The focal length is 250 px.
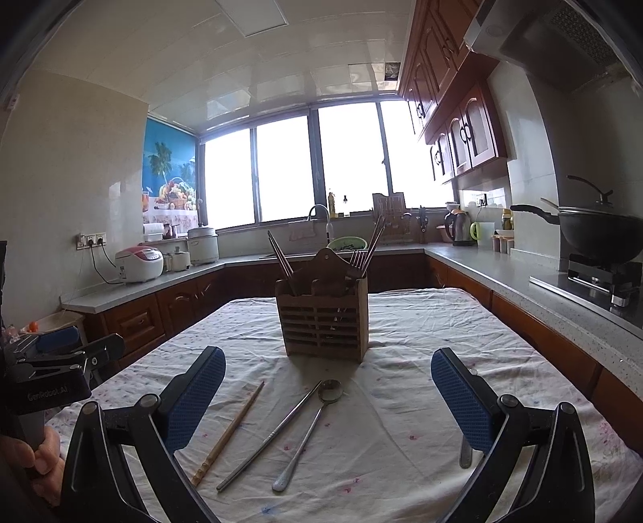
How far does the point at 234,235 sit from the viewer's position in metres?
2.35

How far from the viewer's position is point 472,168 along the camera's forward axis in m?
1.12

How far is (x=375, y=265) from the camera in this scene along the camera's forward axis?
1574 millimetres

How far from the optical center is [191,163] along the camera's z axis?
7.334 feet

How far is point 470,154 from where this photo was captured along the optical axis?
3.580ft

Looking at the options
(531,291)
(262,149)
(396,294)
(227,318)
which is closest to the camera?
(531,291)

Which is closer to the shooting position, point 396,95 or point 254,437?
point 254,437

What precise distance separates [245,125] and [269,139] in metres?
0.34

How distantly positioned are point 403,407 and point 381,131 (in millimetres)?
2431

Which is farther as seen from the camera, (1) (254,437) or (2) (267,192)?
(2) (267,192)

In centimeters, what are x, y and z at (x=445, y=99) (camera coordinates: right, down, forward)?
(67.4, -100.7, 102.6)

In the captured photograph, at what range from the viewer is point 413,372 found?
339 mm

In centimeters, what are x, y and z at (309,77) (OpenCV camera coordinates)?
(-14.6, -167.6, 158.5)

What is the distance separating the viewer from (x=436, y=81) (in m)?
1.02

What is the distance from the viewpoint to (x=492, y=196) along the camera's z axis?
1391 mm

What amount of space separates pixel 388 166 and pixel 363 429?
230.9cm

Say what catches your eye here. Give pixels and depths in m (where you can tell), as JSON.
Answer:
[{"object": "rice cooker", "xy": [139, 264], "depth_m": 1.130}, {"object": "spoon", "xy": [310, 431], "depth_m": 0.244}, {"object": "wok", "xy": [599, 233]}, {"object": "metal chopstick", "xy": [269, 437], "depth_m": 0.232}, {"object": "cloth-covered table", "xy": [422, 334], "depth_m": 0.457}, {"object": "wooden utensil holder", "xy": [324, 318], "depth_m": 0.401}]

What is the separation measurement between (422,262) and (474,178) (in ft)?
2.42
